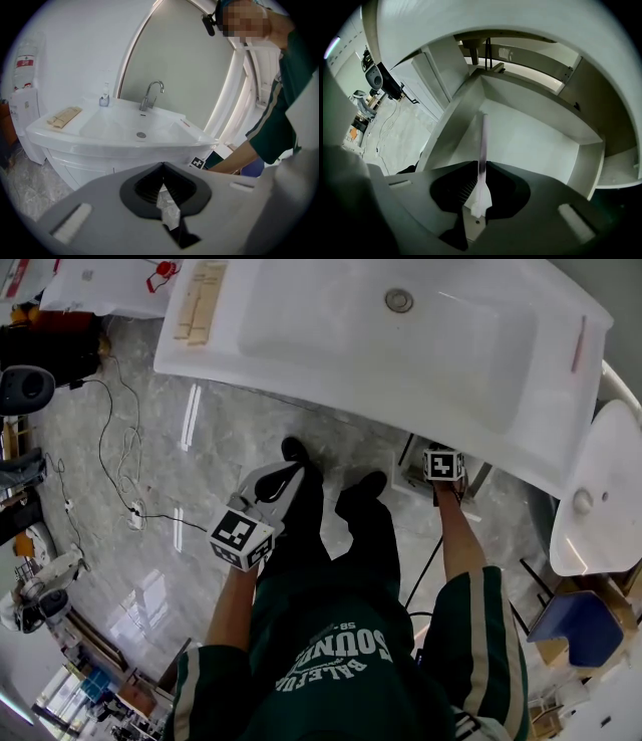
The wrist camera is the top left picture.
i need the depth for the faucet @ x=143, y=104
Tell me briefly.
569 mm, roughly.

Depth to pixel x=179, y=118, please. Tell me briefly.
I'd say 815 mm.

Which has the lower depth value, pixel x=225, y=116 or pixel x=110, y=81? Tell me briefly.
Pixel x=110, y=81 sits closer.

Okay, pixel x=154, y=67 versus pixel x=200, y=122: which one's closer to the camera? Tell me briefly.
It's pixel x=154, y=67.

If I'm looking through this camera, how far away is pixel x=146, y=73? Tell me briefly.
It's roughly 637 mm from the lens.

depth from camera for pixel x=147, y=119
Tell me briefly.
585 mm, roughly.

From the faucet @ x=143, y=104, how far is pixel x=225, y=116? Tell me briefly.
Somewhere around 1531 mm.

